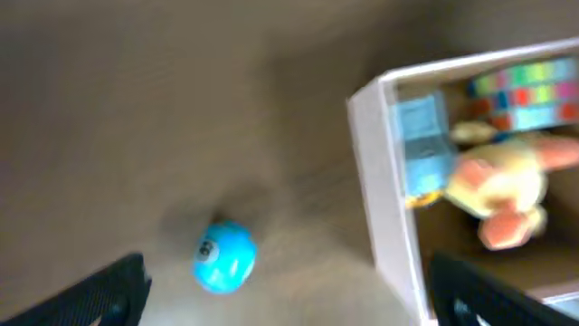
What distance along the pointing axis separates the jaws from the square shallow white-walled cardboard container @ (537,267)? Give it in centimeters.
11.8cm.
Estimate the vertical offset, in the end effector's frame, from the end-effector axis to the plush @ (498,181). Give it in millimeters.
Down by 43mm.
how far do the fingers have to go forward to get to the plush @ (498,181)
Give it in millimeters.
132mm.
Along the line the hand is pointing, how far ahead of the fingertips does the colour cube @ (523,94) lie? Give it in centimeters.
18.5cm.
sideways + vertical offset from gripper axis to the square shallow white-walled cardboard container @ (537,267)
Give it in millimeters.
Right by 216mm, down by 121mm.
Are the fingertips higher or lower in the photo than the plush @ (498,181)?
Lower.
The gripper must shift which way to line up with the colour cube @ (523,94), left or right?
Right.
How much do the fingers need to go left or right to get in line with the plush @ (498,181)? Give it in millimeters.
Right by 165mm.
